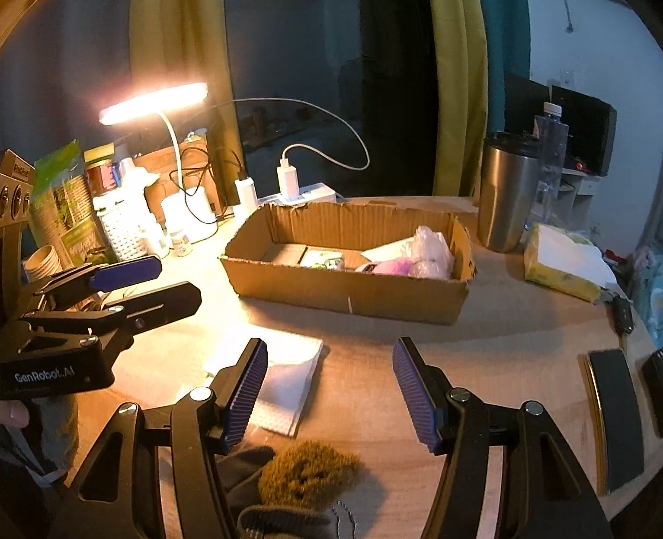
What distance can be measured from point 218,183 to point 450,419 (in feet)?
1.865

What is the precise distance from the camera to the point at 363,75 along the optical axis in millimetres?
717

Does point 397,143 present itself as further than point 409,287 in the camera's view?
Yes

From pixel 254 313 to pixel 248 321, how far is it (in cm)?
1.3

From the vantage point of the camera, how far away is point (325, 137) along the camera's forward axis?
0.770 meters

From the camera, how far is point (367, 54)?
2.217ft

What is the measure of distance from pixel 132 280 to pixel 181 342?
129mm

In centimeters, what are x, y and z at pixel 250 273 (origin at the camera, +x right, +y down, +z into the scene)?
(-8.5, 0.4, 27.2)

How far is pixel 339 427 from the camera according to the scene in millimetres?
185

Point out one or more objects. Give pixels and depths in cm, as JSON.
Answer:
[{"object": "dark glove", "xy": [256, 470], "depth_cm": 14.5}, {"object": "olive fuzzy pom-pom", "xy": [308, 470], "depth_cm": 13.3}]

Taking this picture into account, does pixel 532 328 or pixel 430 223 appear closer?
pixel 532 328

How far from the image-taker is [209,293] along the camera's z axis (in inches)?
12.77

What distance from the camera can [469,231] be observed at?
0.389m

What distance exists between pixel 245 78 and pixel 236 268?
65.8 centimetres

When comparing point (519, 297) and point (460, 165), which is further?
point (460, 165)

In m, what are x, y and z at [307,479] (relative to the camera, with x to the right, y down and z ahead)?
(-0.015, 0.131, 0.128)

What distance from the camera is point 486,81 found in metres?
0.633

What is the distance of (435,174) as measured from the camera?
0.868 metres
